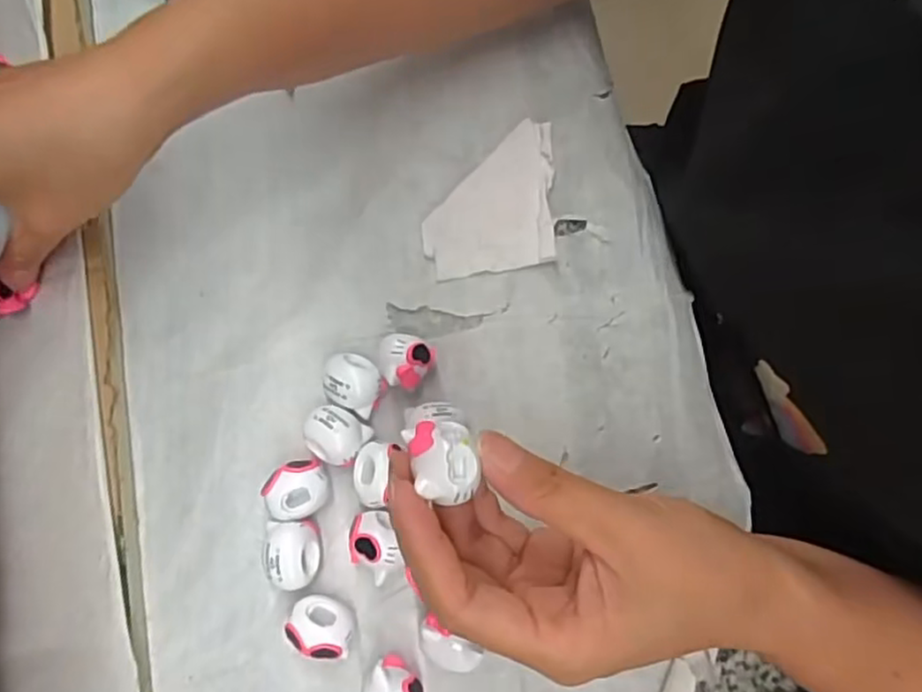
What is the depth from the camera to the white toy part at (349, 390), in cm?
28.9
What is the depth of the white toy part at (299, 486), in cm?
27.9
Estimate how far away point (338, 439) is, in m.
0.273
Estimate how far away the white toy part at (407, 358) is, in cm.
28.7
